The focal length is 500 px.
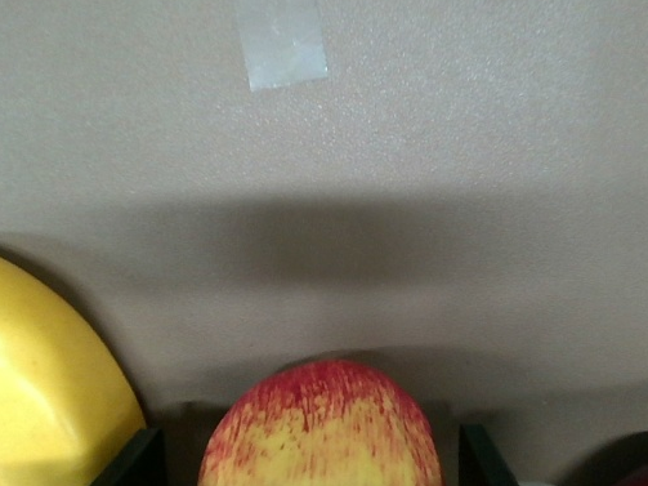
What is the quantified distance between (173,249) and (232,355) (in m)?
0.039

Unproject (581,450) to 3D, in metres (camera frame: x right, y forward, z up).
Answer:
(0.087, 0.163, -0.070)

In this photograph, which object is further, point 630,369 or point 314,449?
point 630,369

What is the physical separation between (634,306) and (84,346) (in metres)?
0.170

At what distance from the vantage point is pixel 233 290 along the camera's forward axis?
159mm

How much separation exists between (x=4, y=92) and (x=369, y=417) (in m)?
0.141

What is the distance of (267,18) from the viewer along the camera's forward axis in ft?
0.479

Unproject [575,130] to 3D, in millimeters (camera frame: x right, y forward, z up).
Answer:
(76, 147, 34)

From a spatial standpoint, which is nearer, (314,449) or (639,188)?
(314,449)

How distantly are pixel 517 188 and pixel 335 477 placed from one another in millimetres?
99

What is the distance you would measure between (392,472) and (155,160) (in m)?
0.110

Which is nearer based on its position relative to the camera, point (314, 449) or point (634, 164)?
point (314, 449)

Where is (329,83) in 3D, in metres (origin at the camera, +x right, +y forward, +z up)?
(0.002, 0.148, 0.047)

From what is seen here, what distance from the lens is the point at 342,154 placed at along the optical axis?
0.151m

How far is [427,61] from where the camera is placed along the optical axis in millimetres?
146

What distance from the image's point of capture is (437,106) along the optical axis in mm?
148

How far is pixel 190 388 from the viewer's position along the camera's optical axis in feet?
0.542

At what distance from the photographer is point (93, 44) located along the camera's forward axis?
14.9 centimetres

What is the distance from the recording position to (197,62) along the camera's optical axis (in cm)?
14.9

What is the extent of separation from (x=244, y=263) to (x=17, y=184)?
7.3cm

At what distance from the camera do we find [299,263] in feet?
0.516
